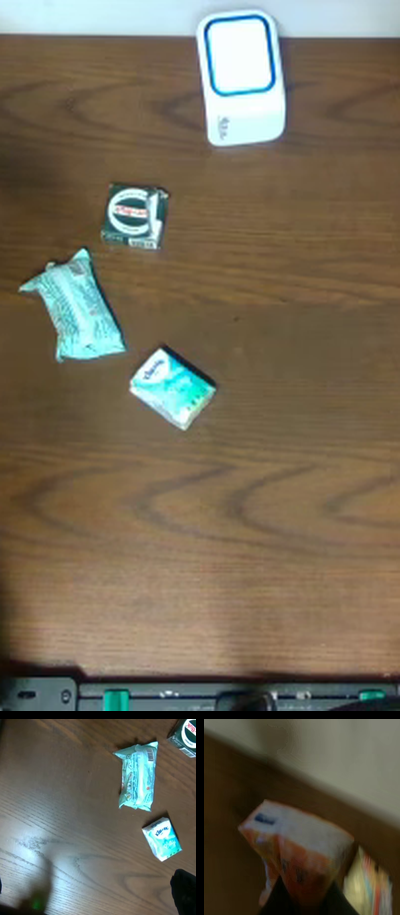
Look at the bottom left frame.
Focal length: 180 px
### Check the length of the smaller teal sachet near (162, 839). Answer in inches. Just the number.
3.0

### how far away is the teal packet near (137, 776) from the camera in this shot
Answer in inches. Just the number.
12.1

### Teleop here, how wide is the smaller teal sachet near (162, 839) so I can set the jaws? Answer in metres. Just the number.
0.054

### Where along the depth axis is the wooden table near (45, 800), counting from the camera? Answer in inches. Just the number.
13.3

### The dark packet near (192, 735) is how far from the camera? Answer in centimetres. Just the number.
30.7

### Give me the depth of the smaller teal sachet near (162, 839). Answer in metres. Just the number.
0.341

